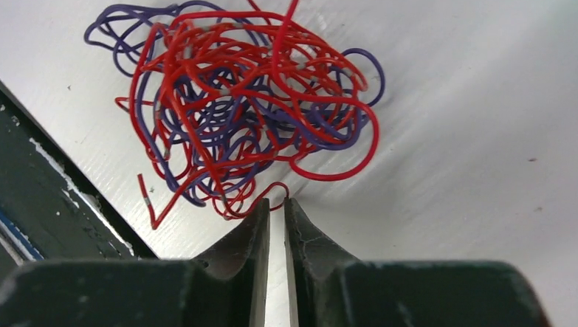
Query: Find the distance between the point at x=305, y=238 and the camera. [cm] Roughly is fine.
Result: 9 cm.
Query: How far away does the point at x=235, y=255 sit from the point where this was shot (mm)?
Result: 80 mm.
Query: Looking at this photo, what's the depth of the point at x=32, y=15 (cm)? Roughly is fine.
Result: 17 cm.
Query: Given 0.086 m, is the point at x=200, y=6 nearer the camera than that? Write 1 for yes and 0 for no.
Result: 0
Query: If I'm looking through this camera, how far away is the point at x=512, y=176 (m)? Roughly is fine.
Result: 0.13 m.
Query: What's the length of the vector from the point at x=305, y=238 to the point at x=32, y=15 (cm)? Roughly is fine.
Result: 20 cm.
